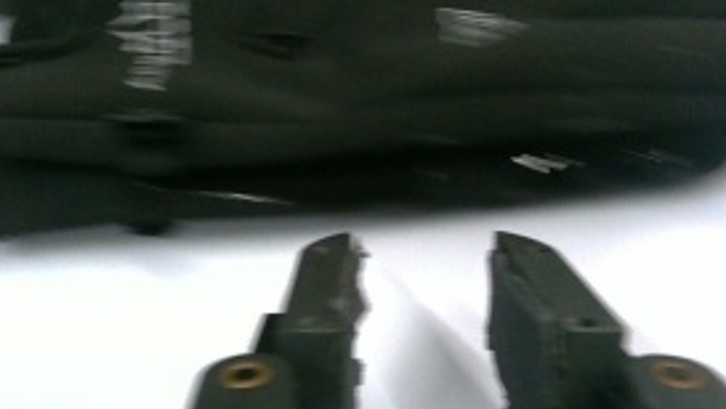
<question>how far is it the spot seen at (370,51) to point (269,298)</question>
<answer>approximately 6.2cm</answer>
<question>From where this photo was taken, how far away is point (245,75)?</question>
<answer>approximately 13.4cm</answer>
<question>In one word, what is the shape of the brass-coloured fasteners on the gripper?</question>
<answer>Round</answer>
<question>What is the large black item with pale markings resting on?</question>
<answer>The large black item is resting on a white surface.</answer>
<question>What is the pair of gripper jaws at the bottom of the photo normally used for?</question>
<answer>The jaws are normally used for grasping and holding objects.</answer>
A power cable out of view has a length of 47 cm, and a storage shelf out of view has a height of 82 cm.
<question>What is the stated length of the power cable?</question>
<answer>47 cm</answer>
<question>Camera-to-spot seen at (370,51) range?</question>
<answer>approximately 13.2cm</answer>
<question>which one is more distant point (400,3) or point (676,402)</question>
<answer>point (400,3)</answer>
